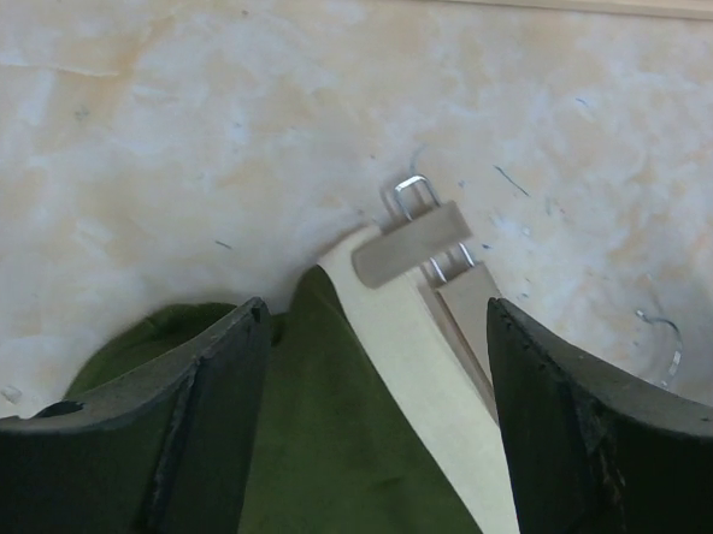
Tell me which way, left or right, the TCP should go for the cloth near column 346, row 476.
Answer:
To center on the cloth near column 346, row 476, the arm must translate left.
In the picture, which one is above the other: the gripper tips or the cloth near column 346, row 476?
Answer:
In the picture, the gripper tips are above the cloth near column 346, row 476.
